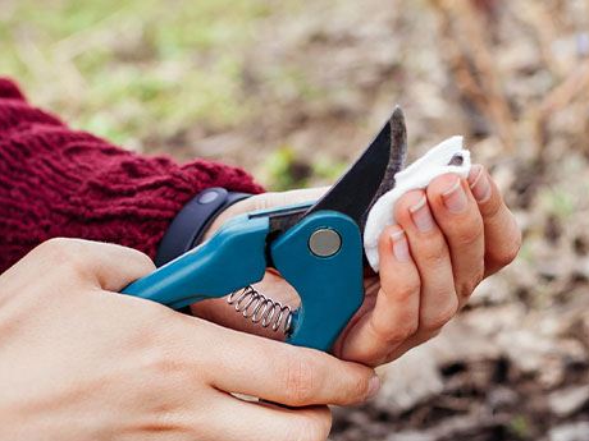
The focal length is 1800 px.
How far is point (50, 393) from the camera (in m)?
0.557
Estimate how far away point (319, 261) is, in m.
0.603
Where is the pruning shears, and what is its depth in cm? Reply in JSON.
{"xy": [290, 252], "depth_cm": 59.9}
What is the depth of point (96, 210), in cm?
70.4
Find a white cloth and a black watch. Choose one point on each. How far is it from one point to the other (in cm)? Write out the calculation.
White cloth: at (412, 182), depth ≈ 58.4 cm
Black watch: at (195, 221), depth ≈ 68.8 cm
Offset across the image ≈ 8.5 cm
Depth offset = 68.8 - 58.4 = 10.4 cm
Distance = sqrt(offset across the image^2 + depth offset^2) = sqrt(8.5^2 + 10.4^2) = 13.4 cm
